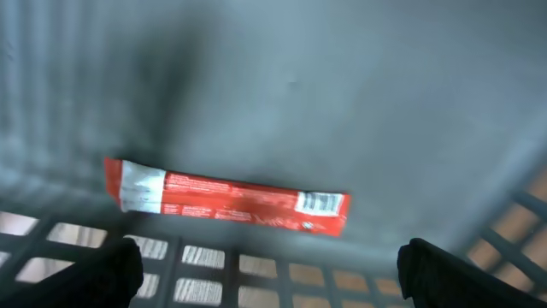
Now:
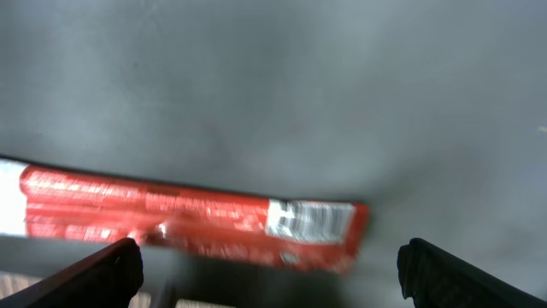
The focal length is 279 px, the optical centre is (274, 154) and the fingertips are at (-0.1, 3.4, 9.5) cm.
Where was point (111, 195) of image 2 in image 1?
[212, 188]
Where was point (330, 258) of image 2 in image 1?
[330, 224]
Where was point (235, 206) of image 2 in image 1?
[280, 195]
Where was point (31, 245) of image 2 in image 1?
[162, 217]
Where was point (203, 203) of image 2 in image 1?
[263, 193]
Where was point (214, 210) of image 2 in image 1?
[268, 197]
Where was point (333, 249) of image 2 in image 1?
[332, 219]
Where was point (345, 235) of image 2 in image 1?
[338, 211]
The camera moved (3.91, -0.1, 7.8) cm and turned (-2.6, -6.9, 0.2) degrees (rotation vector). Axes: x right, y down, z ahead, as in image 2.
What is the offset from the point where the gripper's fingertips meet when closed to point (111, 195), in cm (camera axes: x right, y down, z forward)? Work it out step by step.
Match in image 1: (212, 188)
Lens distortion: small
Without the rotation = (212, 188) rotated by (2.6, 6.9, -0.2) degrees = (247, 175)
Parallax in x = 247 - 111 = 136 px
Pixels from centre = 247 - 274 = -27 px
Depth = (focal length · move right - pixels from centre · move ahead) / parallax = (279 · 3.91 - (-27) · 7.8) / 136 = (1090.89 - (-210.6)) / 136 = 1301.49 / 136 = 9.6 cm
Right of the camera = (x - centre x) · depth / focal length = (111 - 274) · 9.6 / 279 = -5.6 cm
Down from the camera = (y - centre y) · depth / focal length = (195 - 154) · 9.6 / 279 = 1.4 cm
Offset = (right, down, depth) - fingertips = (-5.6, 1.4, 9.6) - (-0.1, 3.4, 9.5) = (-5.5, -2.0, 0.1) cm
Would the fingertips close on that exact spot? no
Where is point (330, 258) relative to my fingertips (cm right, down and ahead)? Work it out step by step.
Match in image 1: (330, 224)
Lens distortion: small
Without the rotation = (330, 224) rotated by (2.6, 6.9, -0.2) degrees = (365, 212)
Parallax in y = 212 - 258 = -46 px
Pixels from centre = 212 - 154 = 58 px
Depth = (focal length · move down - pixels from centre · move ahead) / parallax = (279 · (-0.1) - 58 · 7.8) / (-46) = (-27.9 - 452.4) / (-46) = -480.3 / (-46) = 10.4 cm
Right of the camera = (x - centre x) · depth / focal length = (330 - 274) · 10.4 / 279 = 2.1 cm
Down from the camera = (y - centre y) · depth / focal length = (258 - 154) · 10.4 / 279 = 3.9 cm
Offset = (right, down, depth) - fingertips = (2.1, 3.9, 10.4) - (-0.1, 3.4, 9.5) = (2.2, 0.5, 0.9) cm
Would the fingertips close on that exact spot? maybe
